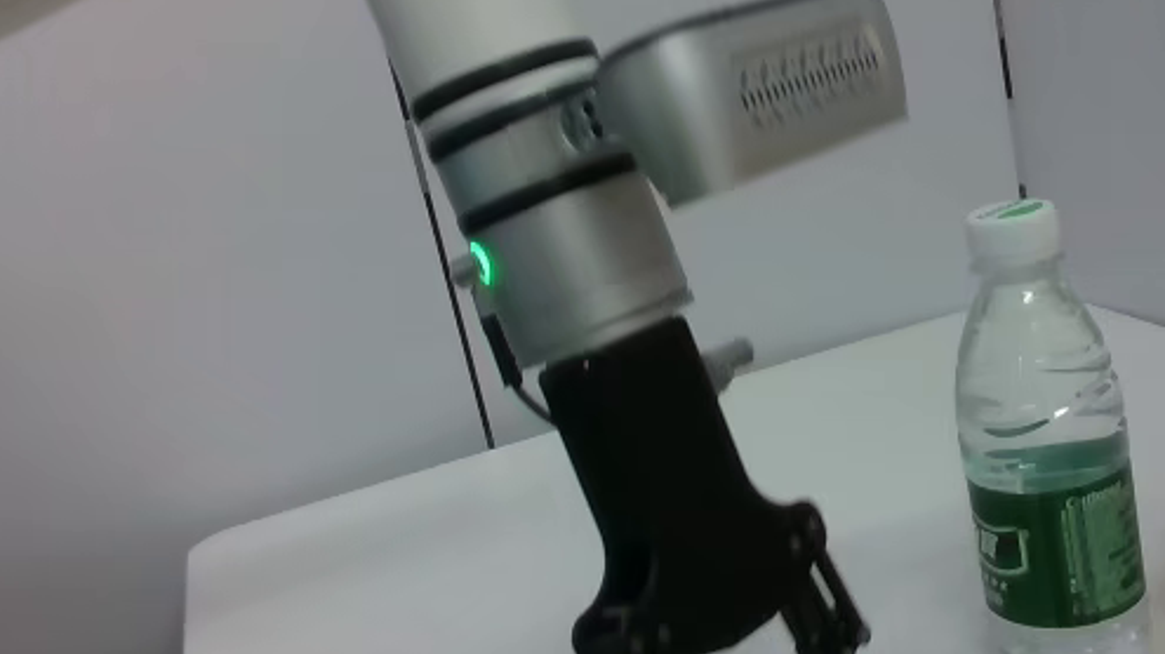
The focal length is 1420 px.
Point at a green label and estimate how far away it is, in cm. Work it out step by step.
Position in the image: (1060, 551)
Edge pixels: (980, 561), (1137, 542)
Span in the image = √((1137 − 980)² + (561 − 542)²) = 158 px
True span ≈ 5.6 cm
Depth = focal length × true span ÷ span in the image = 1420 × 5.6 ÷ 158 = 50.3 cm
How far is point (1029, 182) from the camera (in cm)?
100.9
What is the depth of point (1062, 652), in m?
0.523
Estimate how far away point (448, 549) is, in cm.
77.6
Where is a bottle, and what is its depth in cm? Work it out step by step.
Position in the image: (1041, 415)
Edge pixels: (964, 457), (1125, 434)
Span in the image = √((1125 − 964)² + (457 − 434)²) = 163 px
True span ≈ 5.7 cm
Depth = focal length × true span ÷ span in the image = 1420 × 5.7 ÷ 163 = 49.7 cm
